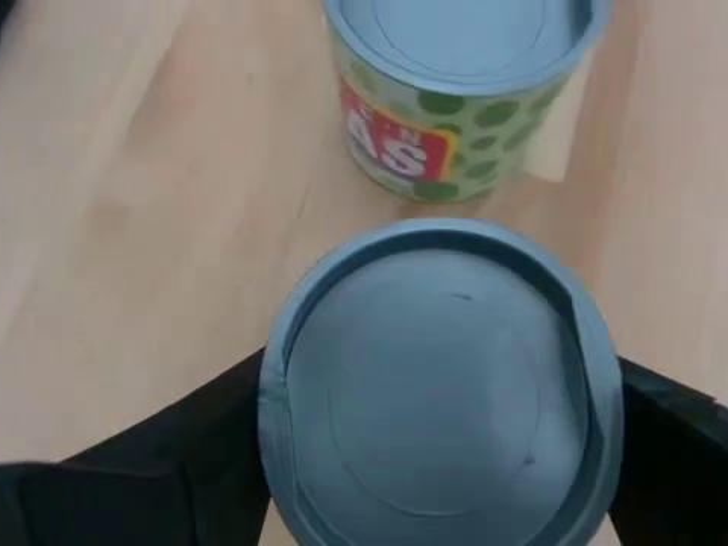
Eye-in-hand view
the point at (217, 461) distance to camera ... 6.8 cm.
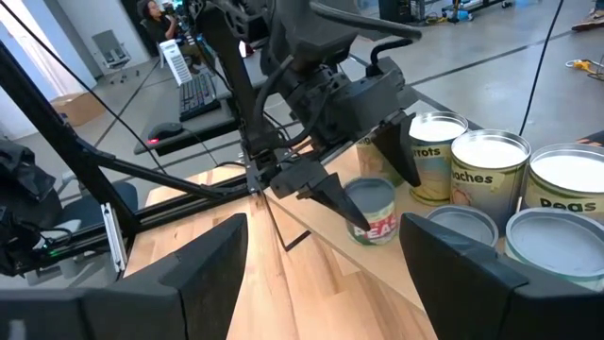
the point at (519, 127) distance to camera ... 221.1 cm.
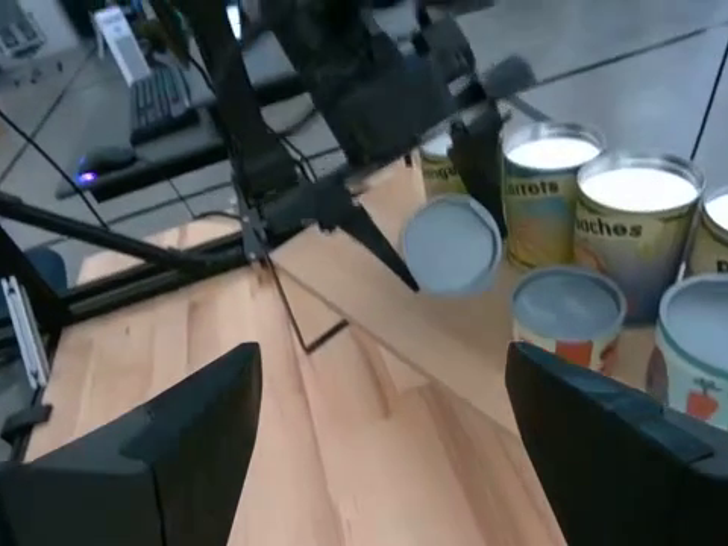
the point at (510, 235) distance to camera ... 38.9 cm.
